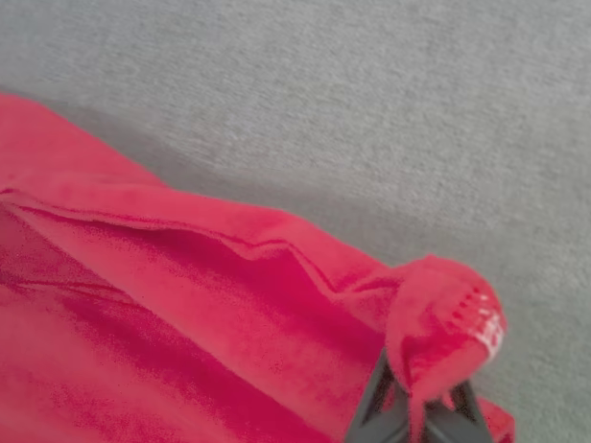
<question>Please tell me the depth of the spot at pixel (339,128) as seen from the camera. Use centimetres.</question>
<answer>About 21.6 centimetres</answer>
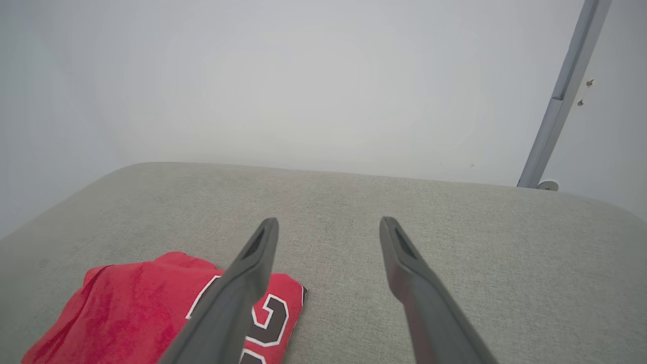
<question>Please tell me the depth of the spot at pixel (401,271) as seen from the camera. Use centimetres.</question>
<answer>About 8.0 centimetres</answer>
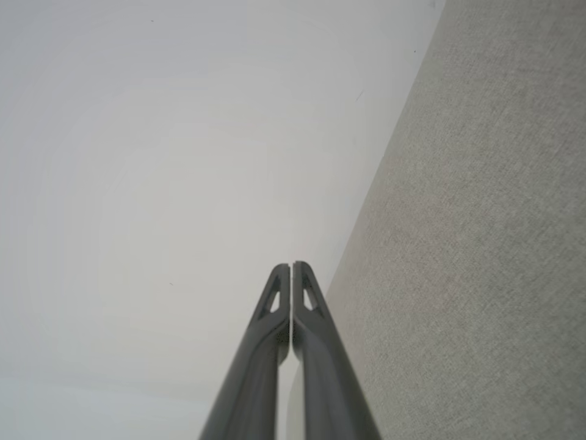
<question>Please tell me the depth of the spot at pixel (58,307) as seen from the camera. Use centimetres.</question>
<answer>About 68.1 centimetres</answer>
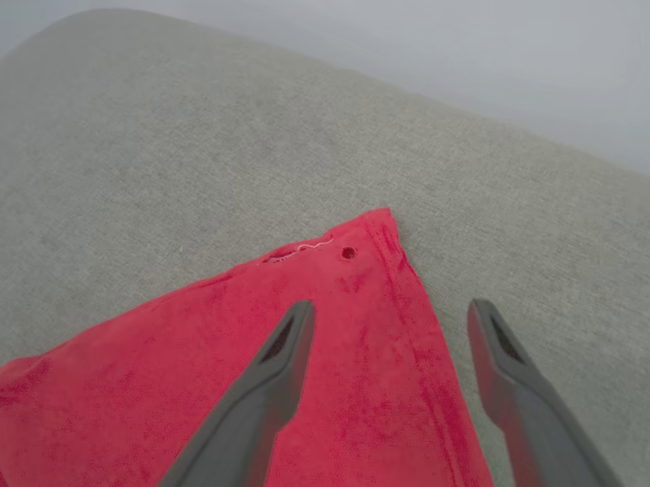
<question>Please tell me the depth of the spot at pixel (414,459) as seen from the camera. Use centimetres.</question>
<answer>About 17.5 centimetres</answer>
